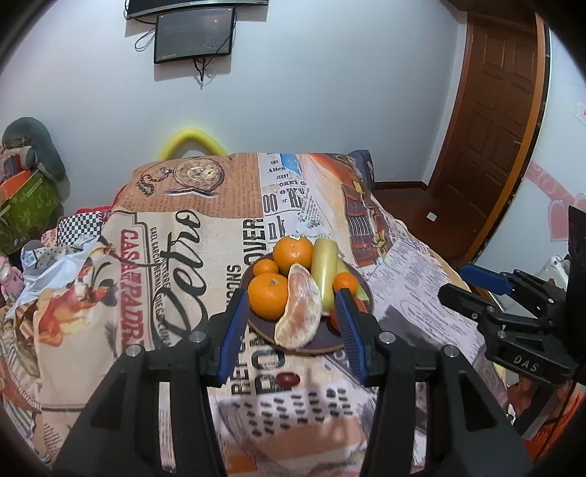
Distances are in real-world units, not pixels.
Any idea how far point <321, 199> is from point <430, 232>? Answer: 1.433 m
Range to point <318, 387>? Answer: 0.221 m
Give me the direct distance from point <385, 168> to point <318, 387>. Answer: 1.870 m
Let me know the depth of point <321, 199>. Answer: 0.498 m
point <385, 168> further than 1 m from cam
Answer yes or no. Answer: yes
in the picture how much farther away point <430, 232> is than point <375, 390> Answer: 1.302 m
